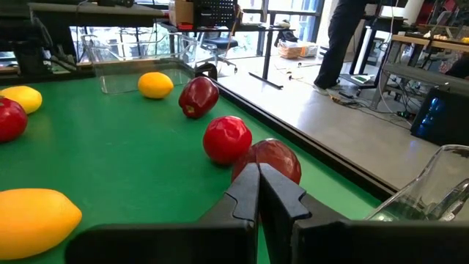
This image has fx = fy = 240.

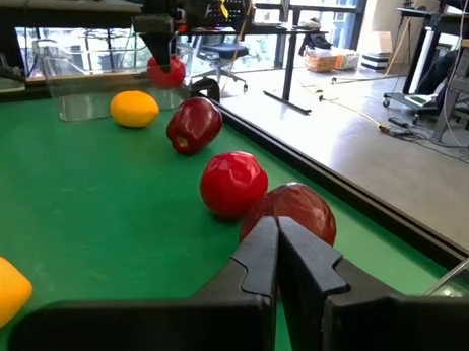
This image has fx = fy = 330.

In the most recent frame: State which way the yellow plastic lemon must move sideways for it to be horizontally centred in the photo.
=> Right.
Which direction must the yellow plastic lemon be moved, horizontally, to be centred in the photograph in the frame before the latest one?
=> Right.
